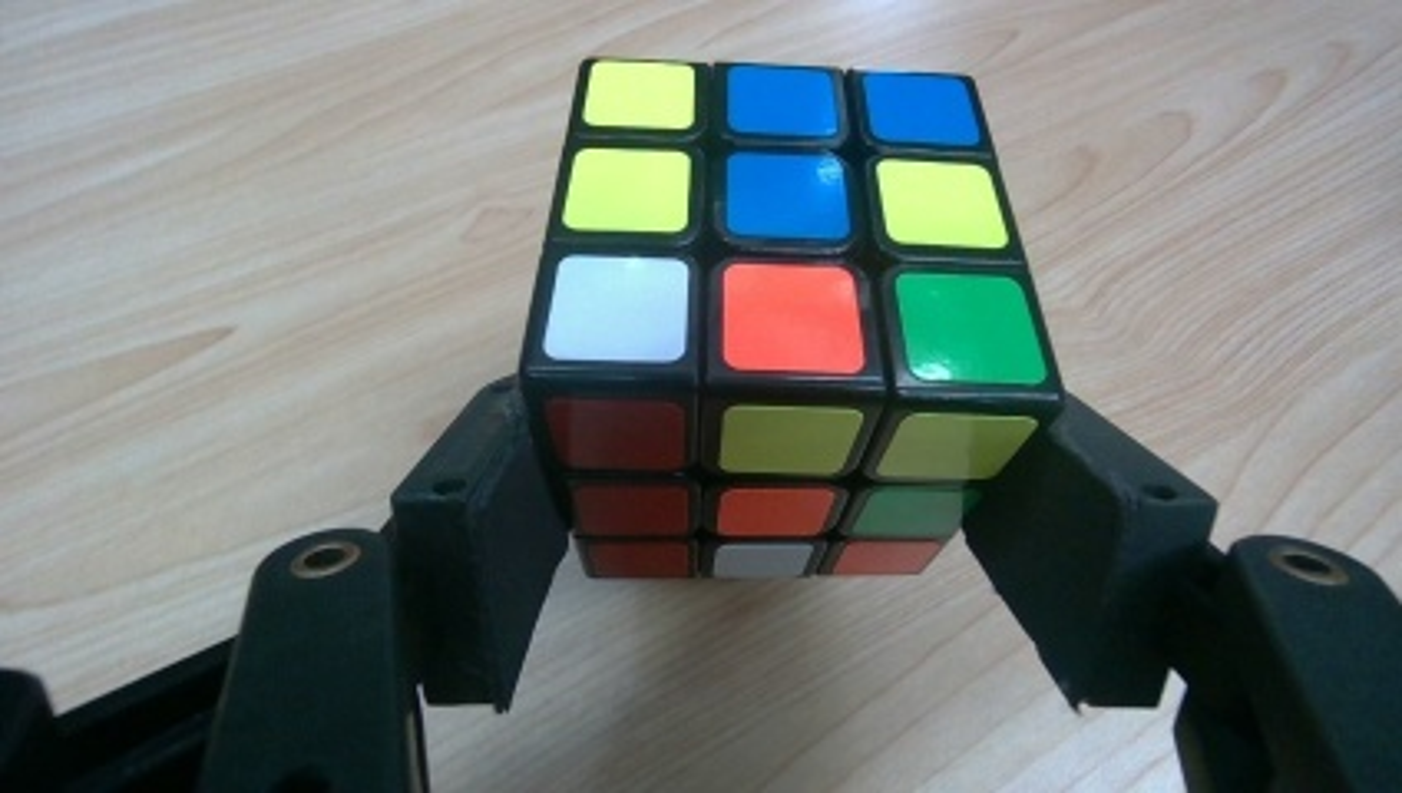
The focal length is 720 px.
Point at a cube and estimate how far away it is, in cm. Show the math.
Pixel: (791, 312)
Endpoints: (527, 318), (1039, 318)
Apparent size = 1039 - 527 = 512 px
Real size ≈ 5.7 cm
Distance = focal length * real size / apparent size = 720 * 5.7 / 512 = 8.0 cm
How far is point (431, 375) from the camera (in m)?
0.178
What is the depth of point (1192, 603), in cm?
6.9
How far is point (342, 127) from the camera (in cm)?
22.7
